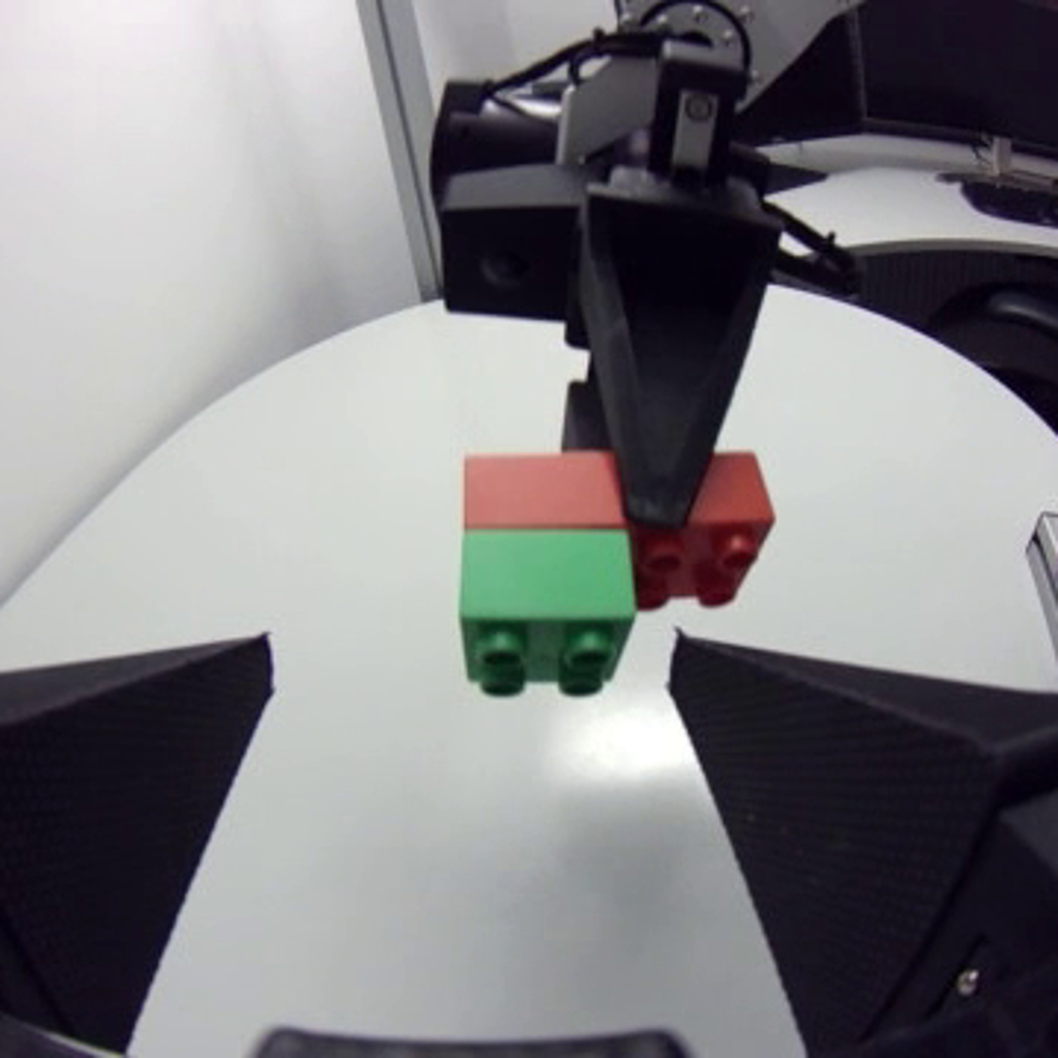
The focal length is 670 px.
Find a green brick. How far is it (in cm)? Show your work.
Position in the image: (545, 589)
Edges: (459, 611), (633, 611)
Size in pixels = 633 − 459 = 174 px
Real size ≈ 3.0 cm
Depth = focal length × real size ÷ size in pixels = 670 × 3.0 ÷ 174 = 11.6 cm
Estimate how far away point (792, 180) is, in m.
1.180
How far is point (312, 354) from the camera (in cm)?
85.5
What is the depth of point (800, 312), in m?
0.711
